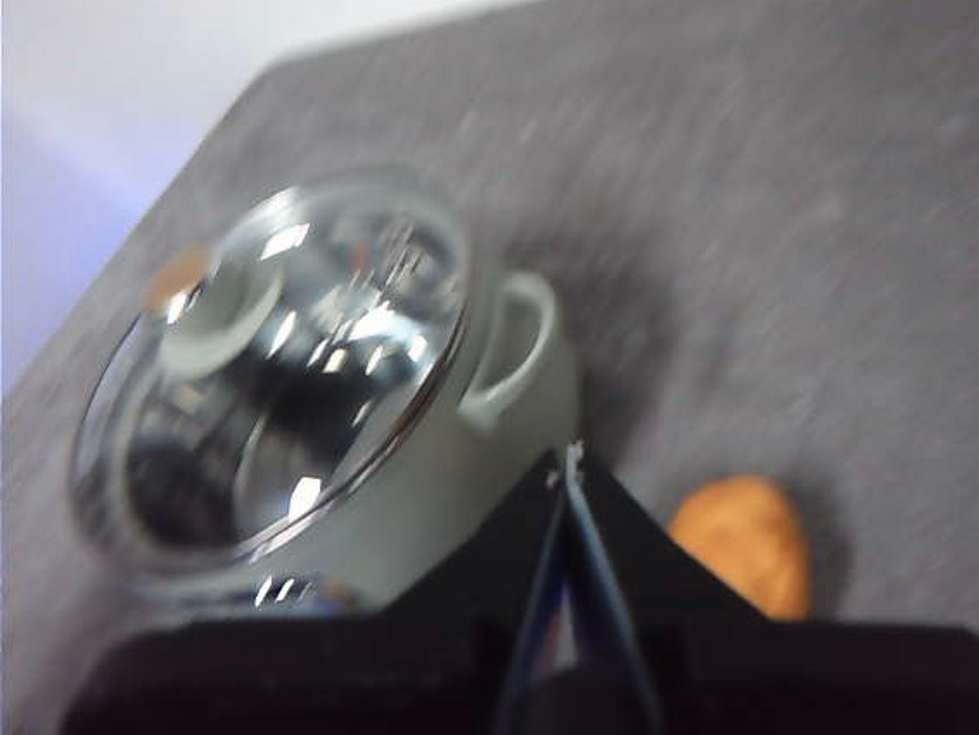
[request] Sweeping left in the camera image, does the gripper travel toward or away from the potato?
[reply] away from
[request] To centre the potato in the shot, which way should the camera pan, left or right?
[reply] right
